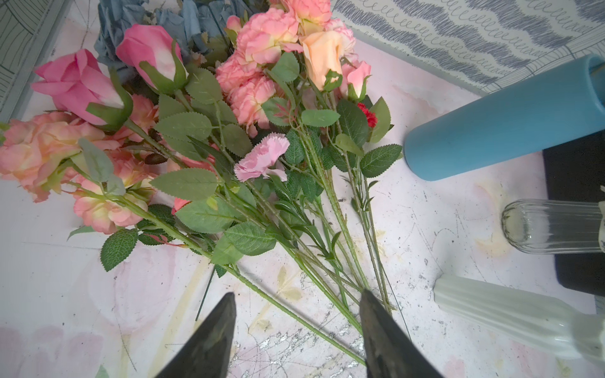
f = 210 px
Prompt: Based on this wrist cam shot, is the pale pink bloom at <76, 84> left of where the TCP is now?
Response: yes

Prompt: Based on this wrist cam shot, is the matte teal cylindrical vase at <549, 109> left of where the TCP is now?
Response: no

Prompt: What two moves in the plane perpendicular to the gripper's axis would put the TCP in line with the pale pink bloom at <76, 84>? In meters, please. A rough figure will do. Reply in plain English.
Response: The in-plane displacement from the gripper axis to the pale pink bloom at <76, 84> amounts to 0.17 m to the left and 0.08 m up.

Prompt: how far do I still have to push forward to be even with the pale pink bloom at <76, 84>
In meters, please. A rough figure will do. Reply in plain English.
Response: The fingertips would draw even with the pale pink bloom at <76, 84> after a forward move of 0.11 m.

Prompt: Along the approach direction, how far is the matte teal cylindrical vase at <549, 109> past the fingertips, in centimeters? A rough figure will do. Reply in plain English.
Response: Ignoring sideways offset, the matte teal cylindrical vase at <549, 109> is ahead of the fingertips along the tool axis by 17 cm.

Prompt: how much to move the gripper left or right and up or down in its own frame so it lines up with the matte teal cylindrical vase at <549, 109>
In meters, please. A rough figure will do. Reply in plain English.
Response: To center the matte teal cylindrical vase at <549, 109> on the tool axis, the gripper moves 0.26 m to the right and 0.05 m up.

